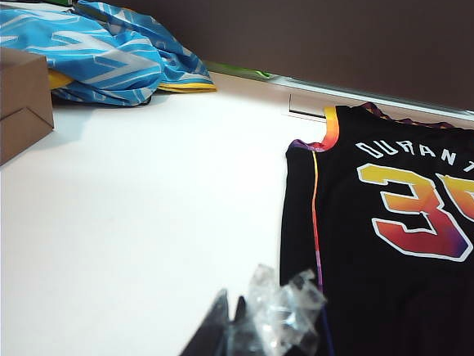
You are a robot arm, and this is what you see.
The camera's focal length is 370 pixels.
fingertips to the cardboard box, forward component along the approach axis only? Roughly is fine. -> About 309 mm
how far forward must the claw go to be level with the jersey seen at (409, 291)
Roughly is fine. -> About 158 mm
